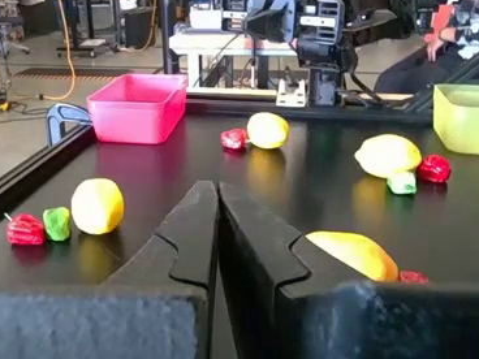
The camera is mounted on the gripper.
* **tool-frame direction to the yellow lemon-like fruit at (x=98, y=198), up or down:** down
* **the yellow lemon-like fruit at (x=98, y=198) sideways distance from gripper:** 9 centimeters left
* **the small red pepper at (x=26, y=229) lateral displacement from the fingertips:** 16 centimeters left
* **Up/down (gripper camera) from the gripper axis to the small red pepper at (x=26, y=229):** down
